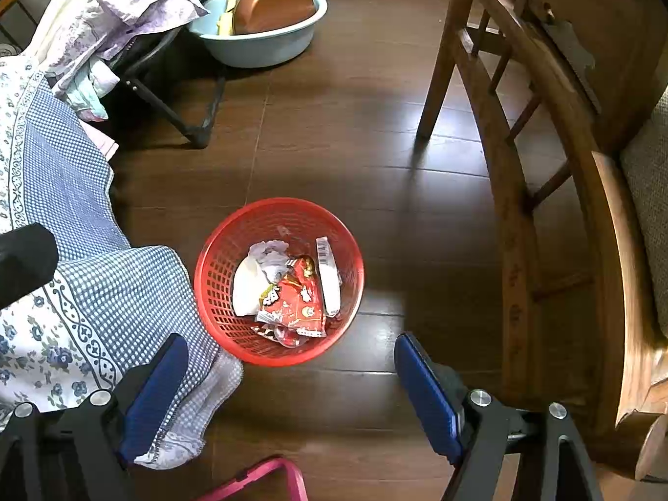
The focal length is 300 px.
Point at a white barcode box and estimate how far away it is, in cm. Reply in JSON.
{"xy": [328, 273], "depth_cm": 38.9}
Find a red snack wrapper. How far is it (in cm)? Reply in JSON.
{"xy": [296, 303], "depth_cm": 38.2}
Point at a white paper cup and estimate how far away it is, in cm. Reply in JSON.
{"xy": [245, 288], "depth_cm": 44.1}
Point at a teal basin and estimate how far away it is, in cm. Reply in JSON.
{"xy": [262, 46], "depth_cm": 61.4}
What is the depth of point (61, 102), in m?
0.389
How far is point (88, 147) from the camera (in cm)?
44.0
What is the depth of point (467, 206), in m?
0.537
